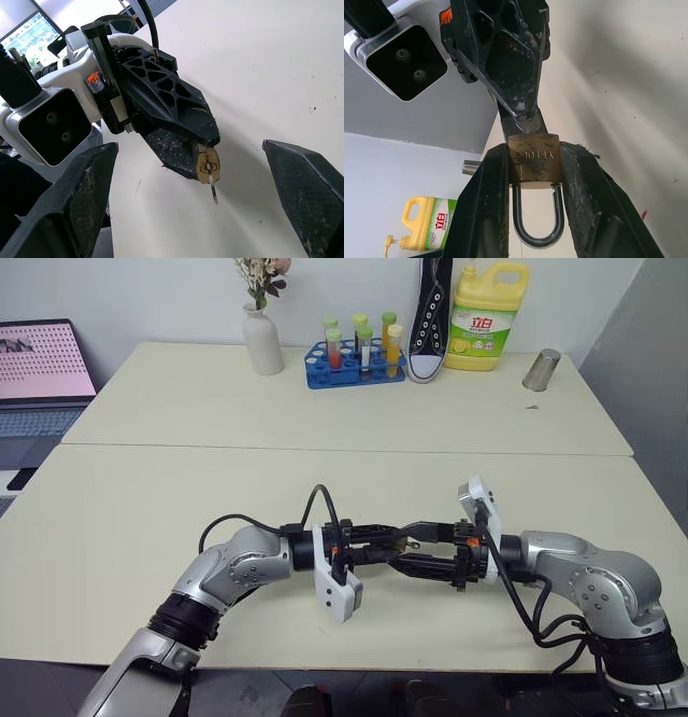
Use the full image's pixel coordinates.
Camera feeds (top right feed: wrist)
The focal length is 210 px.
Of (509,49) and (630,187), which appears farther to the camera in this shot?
(630,187)

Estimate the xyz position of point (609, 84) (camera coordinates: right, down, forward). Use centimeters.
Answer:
(8.5, -4.2, 19.1)

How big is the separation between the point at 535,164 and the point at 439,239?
0.458 metres

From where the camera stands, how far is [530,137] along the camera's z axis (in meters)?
0.090

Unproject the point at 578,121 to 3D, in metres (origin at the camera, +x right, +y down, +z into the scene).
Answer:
(0.067, -0.009, 0.227)

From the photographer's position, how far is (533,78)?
3.04 inches

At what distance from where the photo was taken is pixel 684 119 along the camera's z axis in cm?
12.3

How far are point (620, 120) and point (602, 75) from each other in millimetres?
55

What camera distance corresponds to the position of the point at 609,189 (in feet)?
0.209

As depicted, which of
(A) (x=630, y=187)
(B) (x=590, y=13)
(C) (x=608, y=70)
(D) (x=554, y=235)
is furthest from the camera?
(B) (x=590, y=13)

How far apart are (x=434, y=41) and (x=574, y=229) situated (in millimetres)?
126

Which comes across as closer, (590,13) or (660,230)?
(660,230)

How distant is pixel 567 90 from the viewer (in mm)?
260

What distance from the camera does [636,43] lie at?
0.559 feet

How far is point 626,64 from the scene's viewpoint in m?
0.177

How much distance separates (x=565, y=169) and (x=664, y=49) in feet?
0.409

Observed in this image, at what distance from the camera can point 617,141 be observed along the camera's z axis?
169 mm
